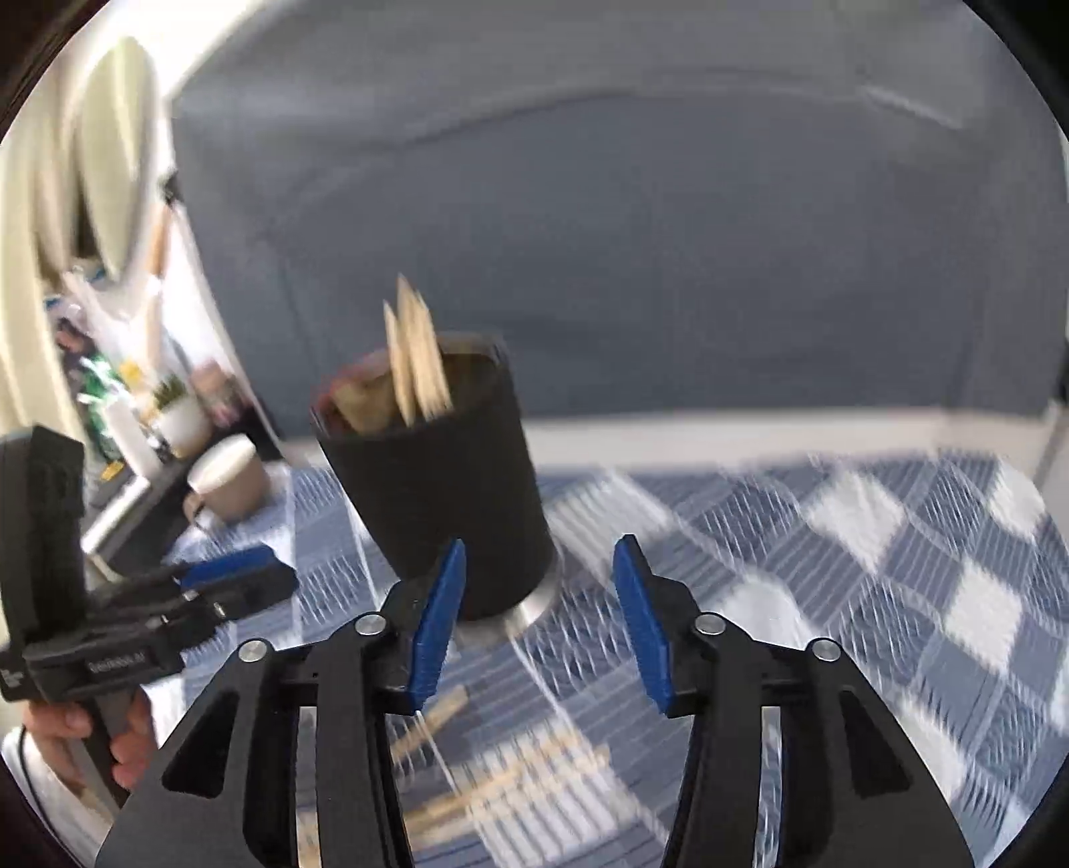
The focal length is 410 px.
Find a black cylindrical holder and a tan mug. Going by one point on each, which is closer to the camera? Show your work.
Black cylindrical holder: at (439, 480), depth ≈ 17.6 cm
Tan mug: at (228, 477), depth ≈ 36.7 cm
Comparison: 17.6 < 36.7
Closer: black cylindrical holder
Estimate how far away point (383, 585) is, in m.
0.295
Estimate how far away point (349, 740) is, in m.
0.045
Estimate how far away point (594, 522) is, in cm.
31.2
